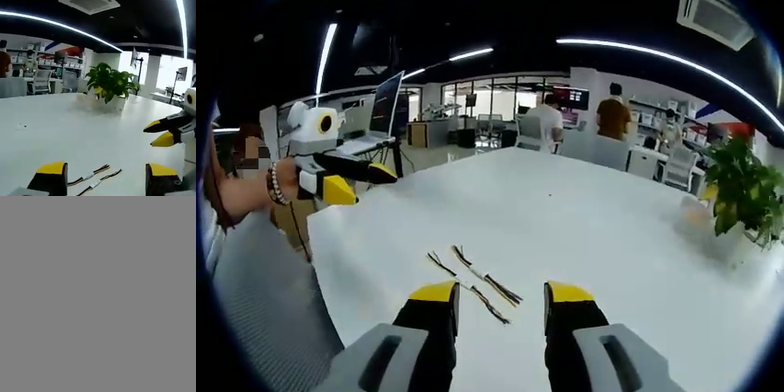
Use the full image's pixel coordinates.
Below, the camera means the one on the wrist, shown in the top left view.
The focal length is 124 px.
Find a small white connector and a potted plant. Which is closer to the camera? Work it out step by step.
Small white connector: at (93, 184), depth ≈ 24.6 cm
Potted plant: at (108, 87), depth ≈ 78.5 cm
Depths: 24.6 < 78.5
Answer: small white connector
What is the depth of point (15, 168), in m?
0.219
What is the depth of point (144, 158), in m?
0.383
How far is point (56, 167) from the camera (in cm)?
8.2
